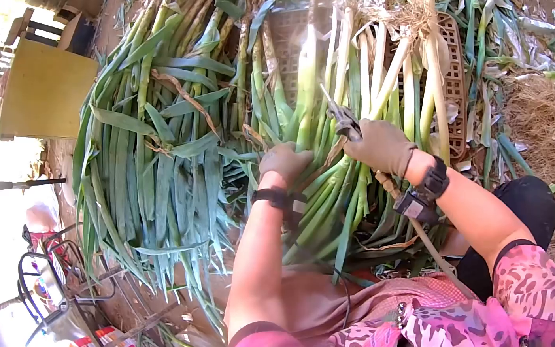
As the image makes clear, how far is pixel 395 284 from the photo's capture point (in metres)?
0.437

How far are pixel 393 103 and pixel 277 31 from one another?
1.230ft

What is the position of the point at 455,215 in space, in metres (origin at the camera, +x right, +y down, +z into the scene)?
(0.249, 0.060, 0.272)

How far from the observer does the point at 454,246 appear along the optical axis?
22.89 inches

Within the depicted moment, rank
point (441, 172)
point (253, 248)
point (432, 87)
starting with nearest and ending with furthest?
1. point (441, 172)
2. point (253, 248)
3. point (432, 87)

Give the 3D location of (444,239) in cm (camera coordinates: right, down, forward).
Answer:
(48.6, 19.8, 57.2)

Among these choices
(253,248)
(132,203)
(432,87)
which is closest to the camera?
(253,248)

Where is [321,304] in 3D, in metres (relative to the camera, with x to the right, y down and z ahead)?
(0.077, 0.244, 0.401)

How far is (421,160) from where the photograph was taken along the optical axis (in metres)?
0.297

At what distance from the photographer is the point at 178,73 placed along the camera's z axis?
513 millimetres

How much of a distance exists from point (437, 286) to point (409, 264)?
1.119 ft

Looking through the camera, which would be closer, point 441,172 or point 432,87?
point 441,172

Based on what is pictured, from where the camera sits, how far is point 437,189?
0.918 feet

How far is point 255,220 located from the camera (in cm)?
37.8

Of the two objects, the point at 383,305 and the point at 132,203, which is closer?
the point at 383,305

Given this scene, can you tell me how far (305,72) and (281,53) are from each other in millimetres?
131

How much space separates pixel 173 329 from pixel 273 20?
1.570 m

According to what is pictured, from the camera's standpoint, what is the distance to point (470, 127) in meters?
0.616

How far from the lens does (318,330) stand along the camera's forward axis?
14.07 inches

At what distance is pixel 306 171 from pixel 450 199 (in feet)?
0.967

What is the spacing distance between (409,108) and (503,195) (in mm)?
273

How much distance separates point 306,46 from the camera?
0.522 m
